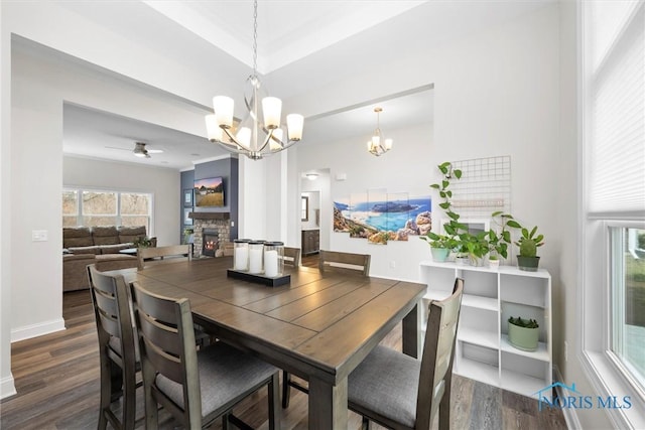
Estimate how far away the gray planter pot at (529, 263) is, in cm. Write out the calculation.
Endpoints: (516, 258), (540, 258)
Physical span ≈ 16.6 cm
Span in the image = 540 - 516 = 24 px
Focal length ≈ 260 px
Depth = focal length * physical span / span in the image = 260 * 16.6 / 24 = 179.8 cm
